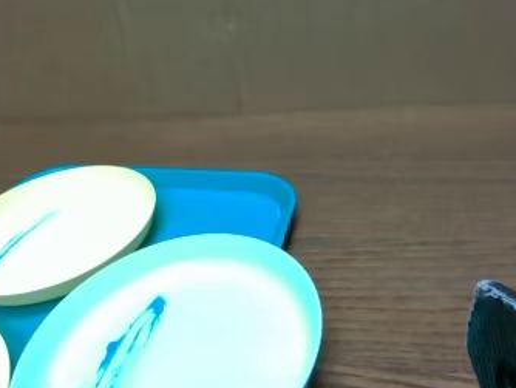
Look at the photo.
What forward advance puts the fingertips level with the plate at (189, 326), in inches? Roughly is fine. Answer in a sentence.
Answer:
Along the tool axis, the plate at (189, 326) sits beyond the tool tip by 7 in.
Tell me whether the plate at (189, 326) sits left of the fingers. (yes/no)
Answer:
yes
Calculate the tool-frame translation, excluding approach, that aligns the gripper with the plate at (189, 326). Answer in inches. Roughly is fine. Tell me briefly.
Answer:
It's 1 in left and 7 in down.
